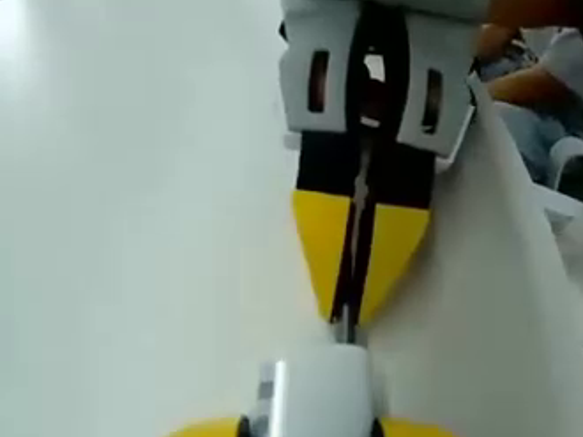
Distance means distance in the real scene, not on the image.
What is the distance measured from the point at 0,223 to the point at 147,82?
0.157 metres

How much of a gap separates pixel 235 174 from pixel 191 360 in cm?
10.5

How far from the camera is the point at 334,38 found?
0.130 m

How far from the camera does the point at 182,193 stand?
7.67 inches

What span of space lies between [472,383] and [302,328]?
0.256ft

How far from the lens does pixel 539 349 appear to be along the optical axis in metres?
0.142

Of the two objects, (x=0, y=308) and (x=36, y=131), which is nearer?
(x=0, y=308)

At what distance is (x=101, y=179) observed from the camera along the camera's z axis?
20.1 centimetres

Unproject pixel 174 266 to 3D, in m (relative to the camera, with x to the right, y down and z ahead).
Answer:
(-0.055, 0.022, 0.166)

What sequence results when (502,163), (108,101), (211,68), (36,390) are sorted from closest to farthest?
(36,390), (502,163), (108,101), (211,68)

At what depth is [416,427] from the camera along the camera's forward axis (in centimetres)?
8.7

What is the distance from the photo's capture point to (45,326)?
0.142 meters

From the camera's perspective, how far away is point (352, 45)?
0.130 meters

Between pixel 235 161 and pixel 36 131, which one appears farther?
pixel 36 131

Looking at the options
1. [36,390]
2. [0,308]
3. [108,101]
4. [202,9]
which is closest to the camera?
[36,390]

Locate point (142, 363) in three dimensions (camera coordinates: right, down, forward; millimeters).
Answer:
(-62, 58, 136)

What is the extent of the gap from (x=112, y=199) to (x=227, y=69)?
5.80 inches

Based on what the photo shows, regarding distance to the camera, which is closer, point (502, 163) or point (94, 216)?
point (94, 216)

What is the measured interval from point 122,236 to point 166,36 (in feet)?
0.815

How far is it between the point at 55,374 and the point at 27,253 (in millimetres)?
74

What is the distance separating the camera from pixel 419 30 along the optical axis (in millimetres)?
128

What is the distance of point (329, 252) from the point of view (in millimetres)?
132

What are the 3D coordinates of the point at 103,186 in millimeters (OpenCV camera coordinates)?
(-109, -20, 197)
